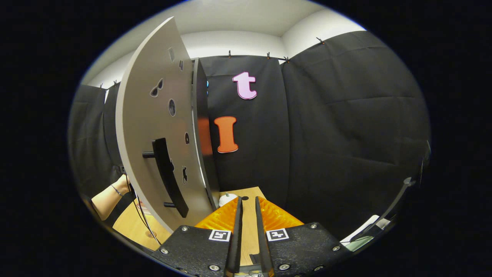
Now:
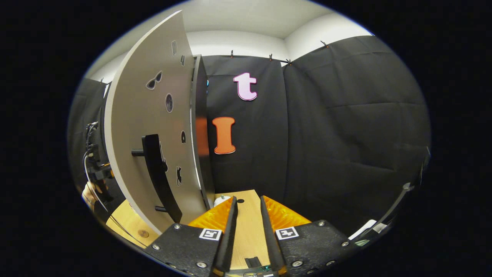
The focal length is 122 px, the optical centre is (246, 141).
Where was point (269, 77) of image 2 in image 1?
[268, 76]
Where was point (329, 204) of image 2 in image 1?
[332, 199]
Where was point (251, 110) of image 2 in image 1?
[251, 109]
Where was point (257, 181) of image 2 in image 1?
[260, 178]
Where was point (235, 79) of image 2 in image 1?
[234, 79]
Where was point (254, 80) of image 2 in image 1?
[253, 79]
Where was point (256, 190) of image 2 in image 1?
[260, 187]
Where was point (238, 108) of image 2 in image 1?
[239, 107]
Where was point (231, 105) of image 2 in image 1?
[232, 104]
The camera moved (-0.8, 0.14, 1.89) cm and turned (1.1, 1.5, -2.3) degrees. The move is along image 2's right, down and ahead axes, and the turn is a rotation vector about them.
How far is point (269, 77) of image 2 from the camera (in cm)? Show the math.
Match in image 1: (268, 76)
Lens distortion: too large to triangulate
Depth ≈ 96.2 cm
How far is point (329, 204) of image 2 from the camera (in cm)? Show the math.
Match in image 1: (332, 199)
Lens distortion: too large to triangulate
Depth ≈ 56.3 cm
